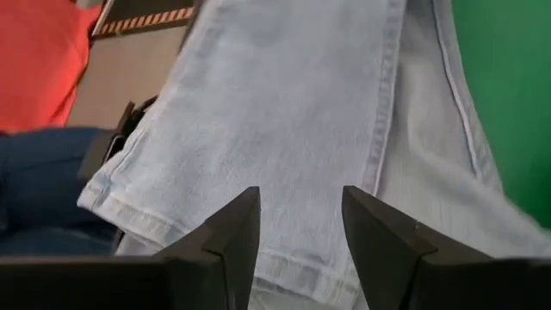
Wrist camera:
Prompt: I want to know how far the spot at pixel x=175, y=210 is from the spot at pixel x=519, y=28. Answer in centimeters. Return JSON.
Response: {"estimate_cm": 30.8}

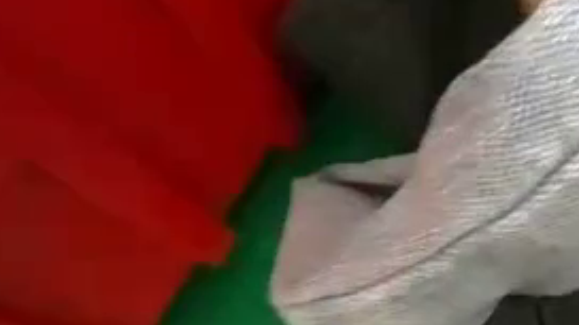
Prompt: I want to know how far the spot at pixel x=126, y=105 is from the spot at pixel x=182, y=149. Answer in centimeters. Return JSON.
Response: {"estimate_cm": 1.9}

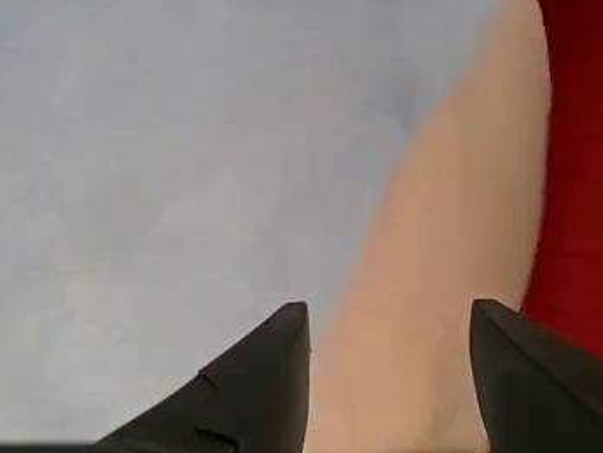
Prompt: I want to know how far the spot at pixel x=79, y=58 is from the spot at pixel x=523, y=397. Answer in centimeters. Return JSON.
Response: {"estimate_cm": 18.0}

